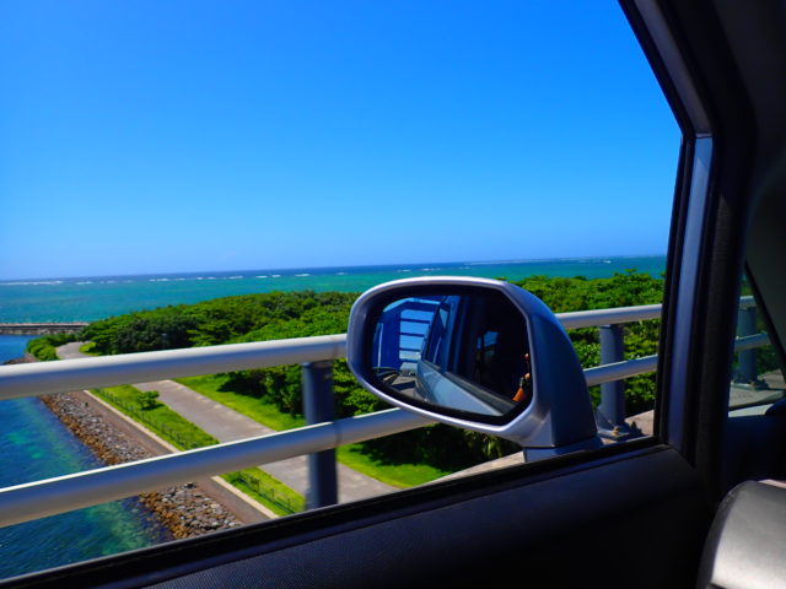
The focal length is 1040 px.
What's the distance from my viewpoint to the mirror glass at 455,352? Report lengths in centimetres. 102.5 cm
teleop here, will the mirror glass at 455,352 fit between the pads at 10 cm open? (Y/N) N
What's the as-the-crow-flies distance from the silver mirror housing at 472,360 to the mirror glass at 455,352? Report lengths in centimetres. 2.6 cm
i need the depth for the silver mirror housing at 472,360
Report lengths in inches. 39.6 in
